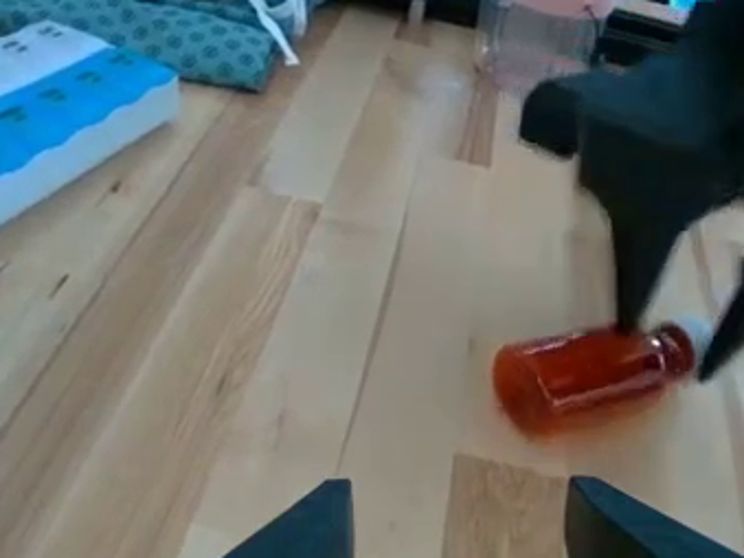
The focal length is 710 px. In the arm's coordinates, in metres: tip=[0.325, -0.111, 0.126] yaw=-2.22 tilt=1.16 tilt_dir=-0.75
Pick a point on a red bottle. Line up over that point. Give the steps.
Red bottle: pixel (593, 374)
Going straight down, the gripper lands: below the picture
Offset right in the picture ≈ 0.092 m
Offset up in the picture ≈ 0.153 m
Picture right, in the arm's axes = (cos(yaw), sin(yaw)) = (cos(-2.22), sin(-2.22)) = (-0.605, -0.797)
Picture up, in the arm's axes = (-sin(yaw), cos(yaw)) = (0.797, -0.605)
Move = offset right × picture right + offset up × picture up = 0.092 × (-0.605, -0.797) + 0.153 × (0.797, -0.605) = (0.066, -0.166) m
Goal = tip + move = (0.325, -0.111) + (0.066, -0.166) = (0.391, -0.277) m
Length of the move = √(0.066² + (-0.166)²) = 0.179 m
Lined up already (within 0.02 m)? 0.179 ≥ 0.02, so no
